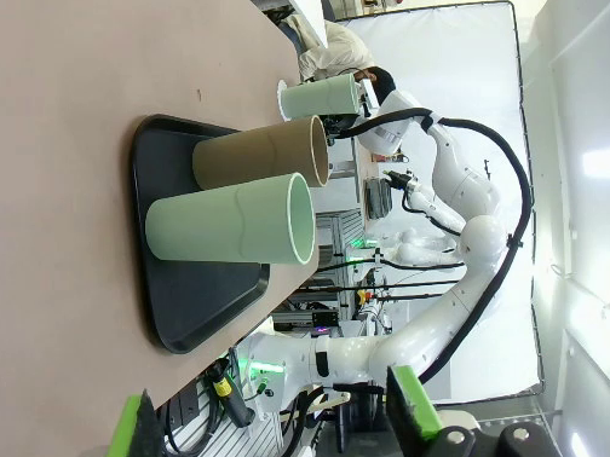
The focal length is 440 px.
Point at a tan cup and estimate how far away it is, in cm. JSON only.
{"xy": [291, 146], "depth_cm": 48.4}
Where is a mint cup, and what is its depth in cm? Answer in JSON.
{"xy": [258, 221], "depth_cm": 38.5}
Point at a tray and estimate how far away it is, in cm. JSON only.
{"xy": [194, 298], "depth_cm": 51.6}
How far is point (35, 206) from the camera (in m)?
0.30
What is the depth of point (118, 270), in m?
0.39
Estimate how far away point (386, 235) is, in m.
2.93
